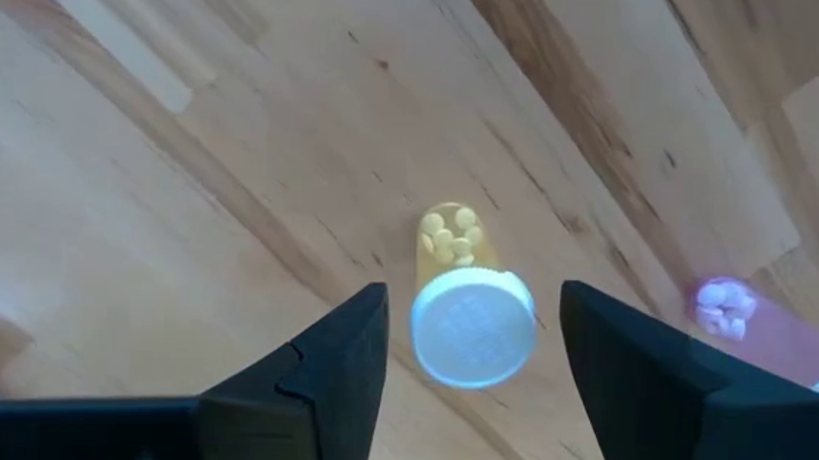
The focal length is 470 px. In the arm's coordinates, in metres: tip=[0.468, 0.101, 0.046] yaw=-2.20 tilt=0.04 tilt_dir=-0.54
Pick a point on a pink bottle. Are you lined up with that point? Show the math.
Pink bottle: at (760, 338)
Where the gripper would land: (483, 300)
Error right in the image ≈ 0.113 m
Error up in the image ≈ -0.046 m
Image right, in the arm's axes = (cos(yaw), sin(yaw)) = (cos(-2.20), sin(-2.20)) = (-0.589, -0.808)
Image up, in the arm's axes = (-sin(yaw), cos(yaw)) = (0.808, -0.589)
Move = error right × image right + error up × image up = 0.113 × (-0.589, -0.808) + (-0.046) × (0.808, -0.589) = (-0.104, -0.064) m
Target = tip + move = (0.468, 0.101) + (-0.104, -0.064) = (0.364, 0.037) m
Length of the move = √((-0.104)² + (-0.064)²) = 0.122 m
Lined up (within 0.02 m)? 0.122 ≥ 0.02, so no
